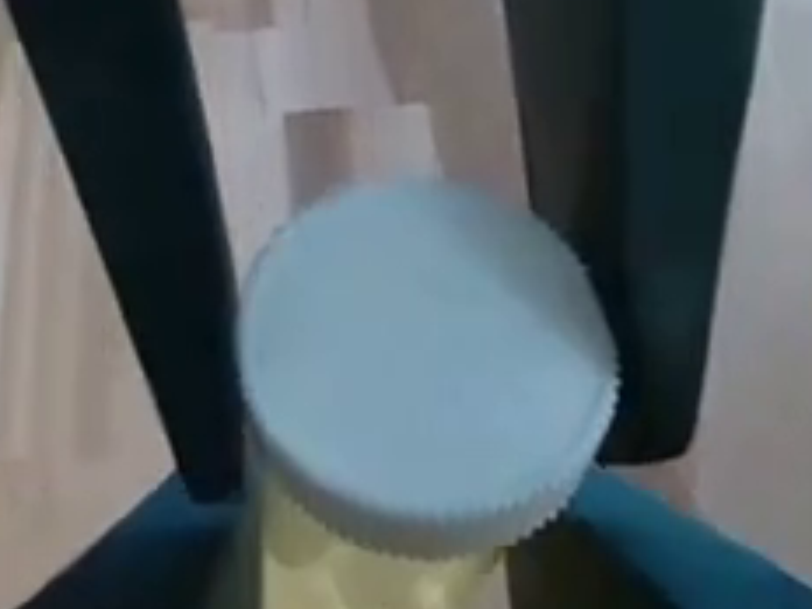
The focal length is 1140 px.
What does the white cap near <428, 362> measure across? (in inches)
0.9 inches.

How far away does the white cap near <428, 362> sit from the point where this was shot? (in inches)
2.8 inches.

